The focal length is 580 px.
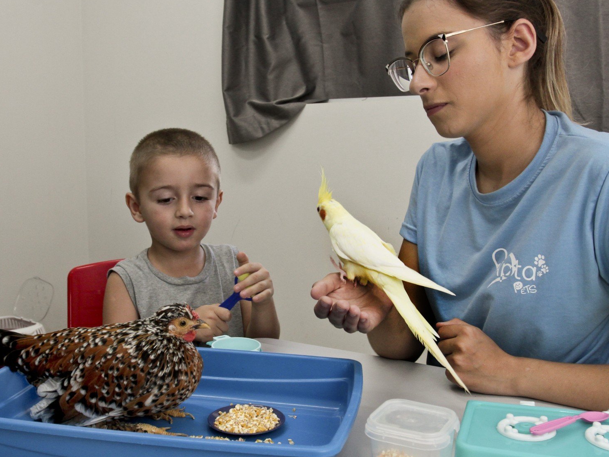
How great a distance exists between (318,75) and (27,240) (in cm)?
194

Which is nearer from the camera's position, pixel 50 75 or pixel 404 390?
pixel 404 390

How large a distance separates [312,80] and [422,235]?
1.42m

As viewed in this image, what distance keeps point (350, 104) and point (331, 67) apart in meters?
0.20

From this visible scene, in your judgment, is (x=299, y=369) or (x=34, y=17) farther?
(x=34, y=17)

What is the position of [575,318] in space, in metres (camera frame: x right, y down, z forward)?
(0.51, 0.17, 1.10)

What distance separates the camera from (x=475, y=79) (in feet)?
3.68

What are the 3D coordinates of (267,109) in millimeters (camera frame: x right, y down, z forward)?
(-169, -551, 2678)

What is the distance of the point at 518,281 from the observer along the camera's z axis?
1118mm

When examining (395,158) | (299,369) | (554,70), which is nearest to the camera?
(299,369)

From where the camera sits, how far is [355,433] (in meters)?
0.87

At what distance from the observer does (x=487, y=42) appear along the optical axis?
1.13 m

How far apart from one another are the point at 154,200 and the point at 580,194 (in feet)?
3.42

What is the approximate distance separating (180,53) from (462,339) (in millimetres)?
2510

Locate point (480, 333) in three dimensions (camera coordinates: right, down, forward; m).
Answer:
(0.31, 0.19, 1.04)

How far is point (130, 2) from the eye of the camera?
3221mm

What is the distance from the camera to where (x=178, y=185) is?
1.58 metres

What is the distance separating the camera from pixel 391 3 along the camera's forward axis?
7.66ft

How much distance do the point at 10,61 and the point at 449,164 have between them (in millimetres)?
2740

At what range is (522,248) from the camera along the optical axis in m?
1.12

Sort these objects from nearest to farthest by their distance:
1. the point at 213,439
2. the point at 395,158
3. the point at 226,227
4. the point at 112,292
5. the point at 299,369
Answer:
the point at 213,439, the point at 299,369, the point at 112,292, the point at 395,158, the point at 226,227

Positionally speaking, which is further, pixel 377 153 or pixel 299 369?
pixel 377 153

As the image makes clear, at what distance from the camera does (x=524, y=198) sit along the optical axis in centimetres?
114
